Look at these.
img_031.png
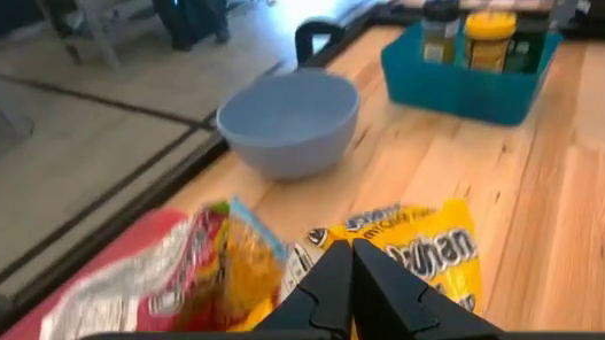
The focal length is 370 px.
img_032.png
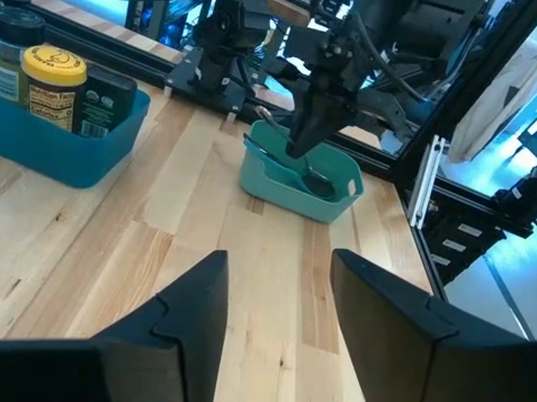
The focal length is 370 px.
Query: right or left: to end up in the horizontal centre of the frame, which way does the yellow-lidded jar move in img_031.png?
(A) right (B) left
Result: (B)
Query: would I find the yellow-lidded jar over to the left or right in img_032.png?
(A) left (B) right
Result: (A)
